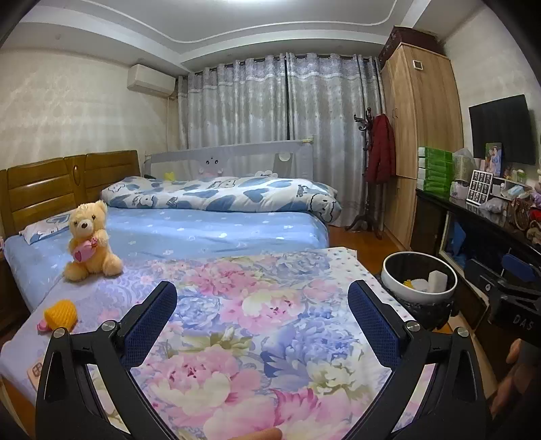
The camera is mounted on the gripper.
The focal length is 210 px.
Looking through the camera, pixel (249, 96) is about 2303 millimetres away.
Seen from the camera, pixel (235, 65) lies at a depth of 2191 millimetres.
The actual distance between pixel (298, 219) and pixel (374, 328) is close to 920 millimetres.
